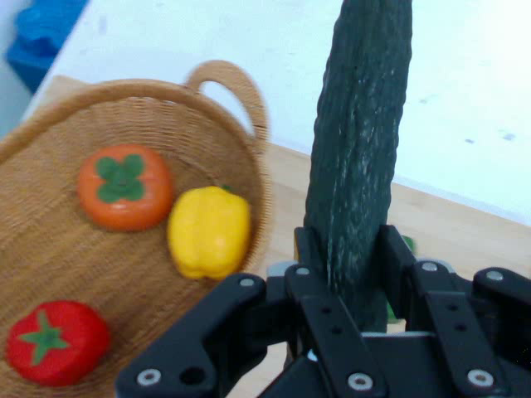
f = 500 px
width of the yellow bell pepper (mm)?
About 75 millimeters

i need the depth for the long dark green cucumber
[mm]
About 177 millimeters

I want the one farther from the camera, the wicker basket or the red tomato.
The wicker basket

